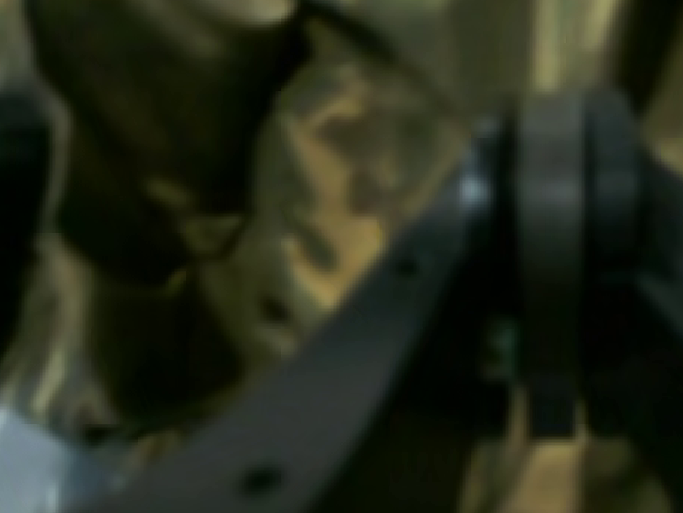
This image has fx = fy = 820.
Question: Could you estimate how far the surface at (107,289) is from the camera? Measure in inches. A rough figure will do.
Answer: 10 inches.

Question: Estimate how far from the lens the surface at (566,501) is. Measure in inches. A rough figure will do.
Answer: 6 inches.

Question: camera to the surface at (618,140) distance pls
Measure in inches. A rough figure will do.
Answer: 4 inches.

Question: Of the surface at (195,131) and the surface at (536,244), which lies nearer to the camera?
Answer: The surface at (536,244).

